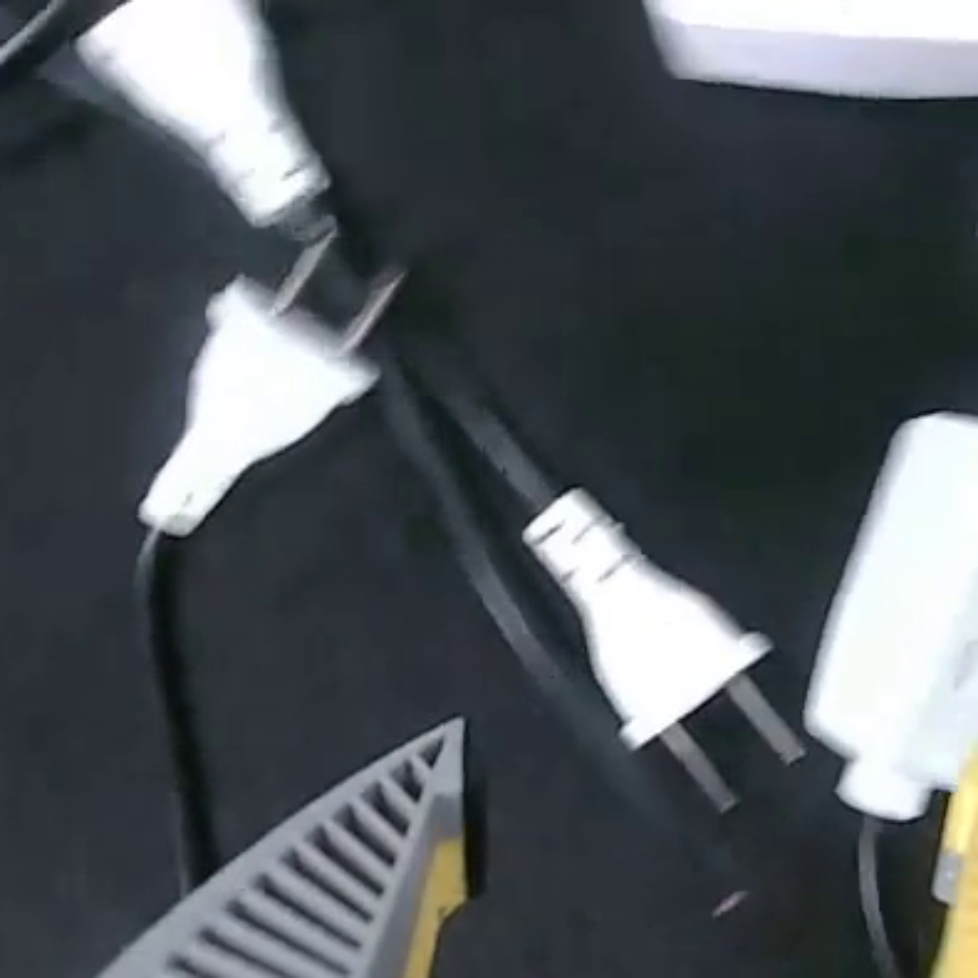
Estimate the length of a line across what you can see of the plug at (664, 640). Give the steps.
Real span ≈ 2.1 cm
Edges: (613, 704), (702, 594)
Span in pixels = √((702 − 613)² + (704 − 594)²) = 141 px
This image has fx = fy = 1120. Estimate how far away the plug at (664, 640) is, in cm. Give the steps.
Distance = focal length × real span ÷ span in pixels = 1120 × 2.1 ÷ 141 = 16.7 cm
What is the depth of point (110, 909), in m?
0.188
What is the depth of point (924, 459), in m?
0.160
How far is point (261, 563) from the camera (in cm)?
18.6
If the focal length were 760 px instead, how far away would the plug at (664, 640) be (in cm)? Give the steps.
Distance = focal length × real span ÷ span in pixels = 760 × 2.1 ÷ 141 = 11.3 cm
